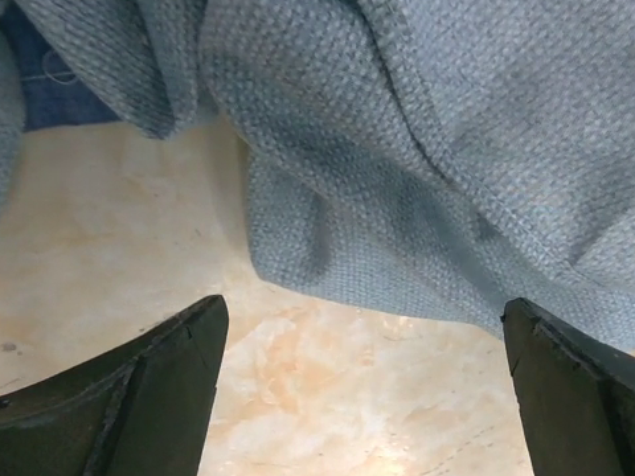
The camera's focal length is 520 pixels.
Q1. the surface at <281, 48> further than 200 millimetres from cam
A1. No

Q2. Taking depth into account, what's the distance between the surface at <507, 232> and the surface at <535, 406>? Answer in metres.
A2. Around 0.048 metres, point to point.

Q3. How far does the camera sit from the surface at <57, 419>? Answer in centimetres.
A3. I'd estimate 7.3 centimetres.

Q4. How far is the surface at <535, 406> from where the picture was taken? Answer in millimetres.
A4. Somewhere near 118 millimetres.

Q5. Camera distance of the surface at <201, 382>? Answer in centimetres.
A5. That's 13.2 centimetres.

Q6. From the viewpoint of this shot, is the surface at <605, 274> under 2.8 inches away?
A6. No

